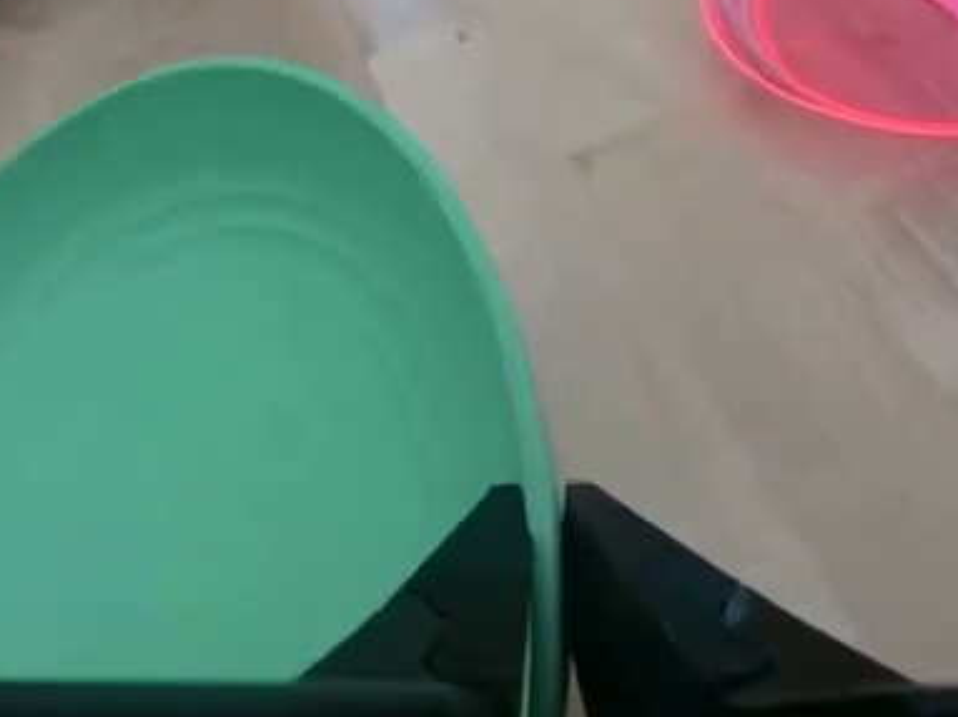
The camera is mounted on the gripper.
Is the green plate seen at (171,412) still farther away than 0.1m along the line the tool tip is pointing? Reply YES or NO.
NO
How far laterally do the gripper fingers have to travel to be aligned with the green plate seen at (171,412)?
The off-center distance of the green plate seen at (171,412) from the gripper centerline is 0.074m to the left.
